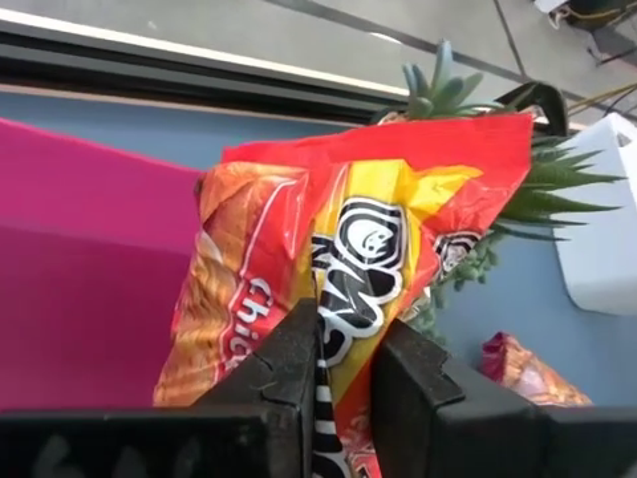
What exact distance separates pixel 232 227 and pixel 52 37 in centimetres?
16.3

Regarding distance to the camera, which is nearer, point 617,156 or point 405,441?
point 405,441

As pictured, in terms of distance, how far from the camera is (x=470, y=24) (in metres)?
2.603

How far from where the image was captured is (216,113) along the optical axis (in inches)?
9.95

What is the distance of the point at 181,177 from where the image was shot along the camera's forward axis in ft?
0.724

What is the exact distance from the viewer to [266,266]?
10.7cm

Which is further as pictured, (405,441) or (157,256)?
(157,256)

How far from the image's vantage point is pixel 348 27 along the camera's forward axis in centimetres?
189.6

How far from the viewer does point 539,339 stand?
0.386 meters

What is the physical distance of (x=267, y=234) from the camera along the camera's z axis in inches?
4.23

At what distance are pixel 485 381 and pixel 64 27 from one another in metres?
0.239

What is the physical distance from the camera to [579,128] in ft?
1.765

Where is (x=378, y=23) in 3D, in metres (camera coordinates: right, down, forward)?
(0.279, -1.003, 2.016)

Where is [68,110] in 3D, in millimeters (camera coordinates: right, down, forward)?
(-121, -62, 201)

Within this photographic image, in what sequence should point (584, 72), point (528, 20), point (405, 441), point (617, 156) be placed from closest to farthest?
point (405, 441) → point (617, 156) → point (528, 20) → point (584, 72)
